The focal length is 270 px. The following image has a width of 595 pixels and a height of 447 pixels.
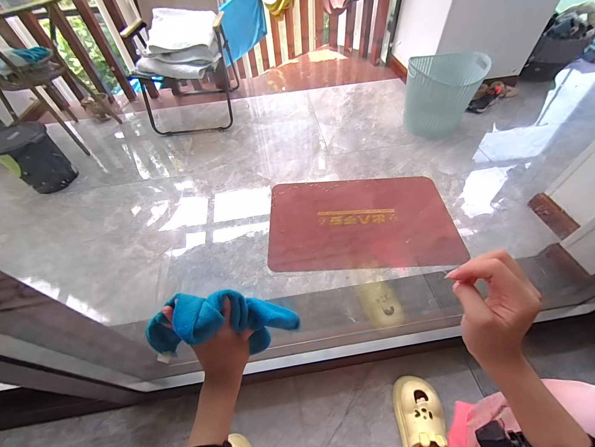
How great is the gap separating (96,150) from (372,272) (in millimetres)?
2220

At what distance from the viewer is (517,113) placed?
67.07 inches

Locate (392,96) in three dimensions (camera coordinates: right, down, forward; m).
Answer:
(0.666, -0.891, 1.857)

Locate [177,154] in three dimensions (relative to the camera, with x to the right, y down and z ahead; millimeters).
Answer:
(-728, -421, 1607)

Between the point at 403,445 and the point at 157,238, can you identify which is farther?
the point at 157,238

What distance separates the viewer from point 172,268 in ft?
3.623

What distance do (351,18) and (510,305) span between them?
2.635 metres

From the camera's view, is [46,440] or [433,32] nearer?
[46,440]

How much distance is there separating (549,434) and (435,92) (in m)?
1.437

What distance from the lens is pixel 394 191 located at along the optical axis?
1.278 m

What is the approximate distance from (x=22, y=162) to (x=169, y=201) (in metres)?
0.748

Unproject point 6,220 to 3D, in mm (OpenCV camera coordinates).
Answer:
(-1398, -16, 1278)

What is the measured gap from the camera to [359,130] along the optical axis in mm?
1609

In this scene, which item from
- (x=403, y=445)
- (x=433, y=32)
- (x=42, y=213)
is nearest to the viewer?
(x=403, y=445)

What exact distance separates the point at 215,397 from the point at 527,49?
7.768ft

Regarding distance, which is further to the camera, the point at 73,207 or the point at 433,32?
the point at 433,32

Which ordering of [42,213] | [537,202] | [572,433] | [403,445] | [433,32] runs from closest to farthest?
[572,433] < [403,445] < [537,202] < [42,213] < [433,32]

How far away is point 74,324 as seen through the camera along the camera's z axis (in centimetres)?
51.8

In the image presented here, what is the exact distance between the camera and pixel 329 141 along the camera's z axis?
61.39 inches

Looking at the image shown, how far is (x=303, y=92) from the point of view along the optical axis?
1.975 meters

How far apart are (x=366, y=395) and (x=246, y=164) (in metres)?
1.179

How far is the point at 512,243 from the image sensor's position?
1097mm

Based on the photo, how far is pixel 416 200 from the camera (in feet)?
4.063
